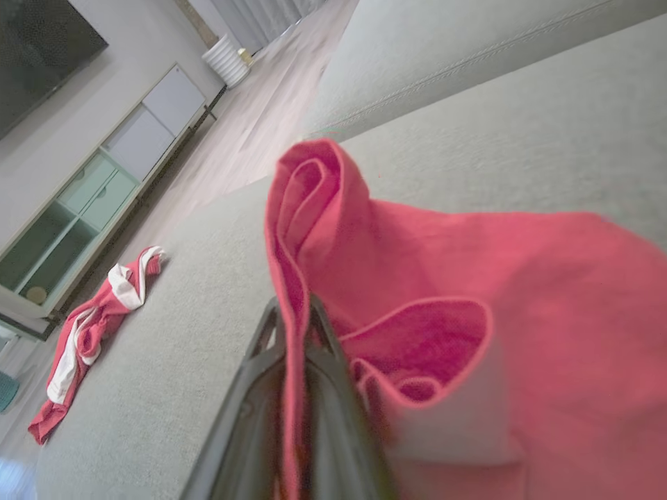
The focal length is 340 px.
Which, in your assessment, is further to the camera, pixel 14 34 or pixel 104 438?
pixel 14 34

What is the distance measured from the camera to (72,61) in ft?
7.037

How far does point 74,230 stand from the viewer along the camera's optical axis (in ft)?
6.124

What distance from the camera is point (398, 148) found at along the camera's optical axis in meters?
0.327

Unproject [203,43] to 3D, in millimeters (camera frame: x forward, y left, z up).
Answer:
(3236, 1227, 1958)

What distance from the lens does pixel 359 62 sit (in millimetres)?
590

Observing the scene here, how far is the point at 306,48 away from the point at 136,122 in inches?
51.95

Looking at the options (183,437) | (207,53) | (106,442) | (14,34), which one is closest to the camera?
(183,437)

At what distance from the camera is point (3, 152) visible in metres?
1.793

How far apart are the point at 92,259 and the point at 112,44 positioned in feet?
5.836

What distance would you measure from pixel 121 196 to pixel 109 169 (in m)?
0.174

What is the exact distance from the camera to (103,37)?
8.050 ft

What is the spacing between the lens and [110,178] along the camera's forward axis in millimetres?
2023

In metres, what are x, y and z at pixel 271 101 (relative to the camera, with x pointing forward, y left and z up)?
(2.219, 0.400, 0.946)

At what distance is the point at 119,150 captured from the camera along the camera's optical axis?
210.1 cm

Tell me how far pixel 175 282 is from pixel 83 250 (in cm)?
195.9

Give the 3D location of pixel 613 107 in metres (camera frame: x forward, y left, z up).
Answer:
(0.222, -0.164, 0.084)

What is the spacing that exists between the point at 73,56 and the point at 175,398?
2.870 metres

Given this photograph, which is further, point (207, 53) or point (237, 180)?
point (207, 53)

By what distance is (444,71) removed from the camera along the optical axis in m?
0.477

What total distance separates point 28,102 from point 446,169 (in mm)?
2655

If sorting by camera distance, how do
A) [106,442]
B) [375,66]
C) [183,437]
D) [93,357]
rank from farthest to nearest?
[375,66] → [93,357] → [106,442] → [183,437]

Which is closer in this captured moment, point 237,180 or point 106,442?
point 106,442
